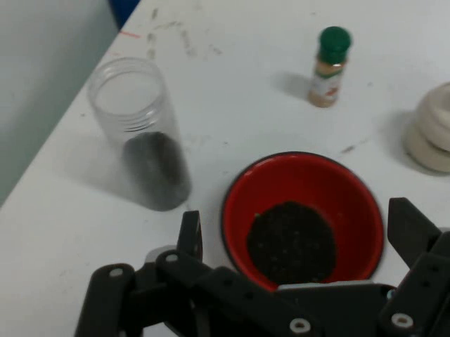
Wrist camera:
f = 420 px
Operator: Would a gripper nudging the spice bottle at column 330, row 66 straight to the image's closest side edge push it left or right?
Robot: right
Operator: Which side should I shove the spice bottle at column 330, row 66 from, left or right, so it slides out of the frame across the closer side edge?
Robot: left
